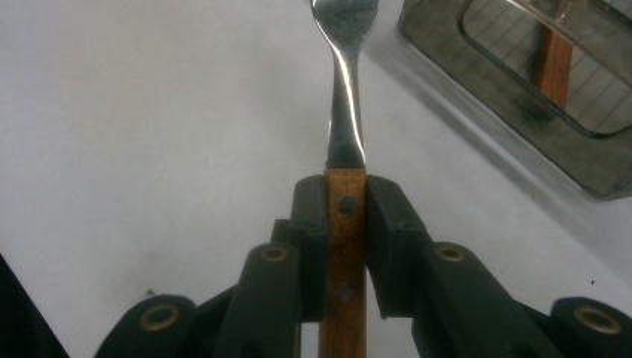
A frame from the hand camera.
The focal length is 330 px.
> What distance is point x=260, y=276 from the camera at?
2.4 inches.
> What is the distance between the camera and point x=85, y=214?
6.7 inches.
> Point x=464, y=41 — depth?
6.3 inches.
> How distant is point x=349, y=133 from point x=164, y=91?
5.7 inches.
> Estimate the real-world distance between point x=260, y=276 and point x=85, y=214.
6.2 inches.
> Is point x=263, y=206 more in the foreground than point x=349, y=133? Return a boolean.
False
> Estimate the distance between the camera and point x=565, y=121.
5.8 inches.
> Tell me how far into the scene point x=164, y=91 sits, measured from the camera.
7.4 inches.
